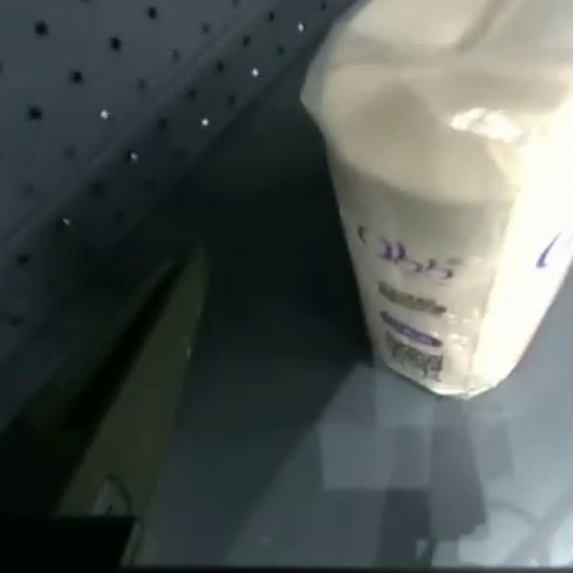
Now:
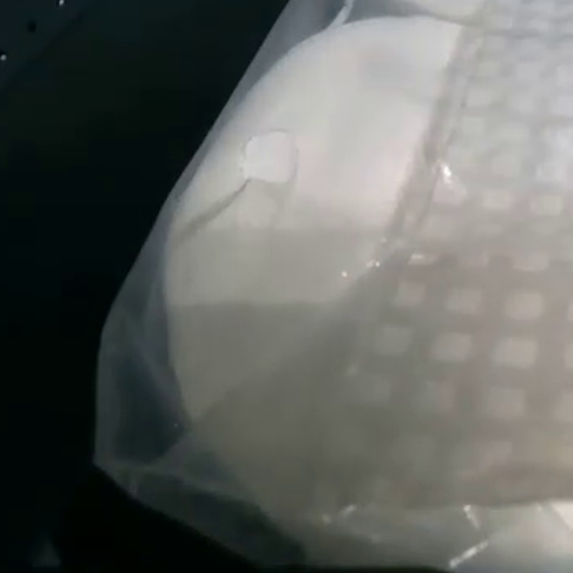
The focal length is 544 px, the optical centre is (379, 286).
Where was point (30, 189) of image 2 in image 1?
[273, 183]
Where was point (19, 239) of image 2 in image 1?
[263, 222]
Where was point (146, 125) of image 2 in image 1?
hidden
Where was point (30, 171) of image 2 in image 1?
[273, 168]
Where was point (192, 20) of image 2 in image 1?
hidden
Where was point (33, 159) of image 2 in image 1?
[276, 159]
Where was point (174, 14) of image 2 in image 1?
hidden
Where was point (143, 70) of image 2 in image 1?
hidden
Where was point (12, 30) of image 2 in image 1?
[266, 53]
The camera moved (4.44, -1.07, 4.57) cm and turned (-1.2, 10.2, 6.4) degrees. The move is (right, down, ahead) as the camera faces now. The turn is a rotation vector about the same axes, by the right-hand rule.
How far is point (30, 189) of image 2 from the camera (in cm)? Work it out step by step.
Same point in image 1: (273, 183)
Lens distortion: small
With the camera's turn undone = (273, 183) rotated by (1.2, -10.2, -6.4) degrees = (155, 184)
Parallax in x = 155 − 30 = 125 px
Pixels from centre = 155 − 379 = -224 px
Depth = (focal length × move right − pixels from centre × move ahead) / parallax = (544 × 4.44 − (-224) × 4.57) / 125 = (2415.36 − (-1023.68)) / 125 = 3439.04 / 125 = 27.5 cm
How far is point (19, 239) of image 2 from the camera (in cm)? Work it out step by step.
Same point in image 1: (263, 222)
Lens distortion: small
With the camera's turn undone = (263, 222) rotated by (1.2, -10.2, -6.4) degrees = (149, 226)
Parallax in x = 149 − 19 = 130 px
Pixels from centre = 149 − 379 = -230 px
Depth = (focal length × move right − pixels from centre × move ahead) / parallax = (544 × 4.44 − (-230) × 4.57) / 130 = (2415.36 − (-1051.1)) / 130 = 3466.46 / 130 = 26.7 cm
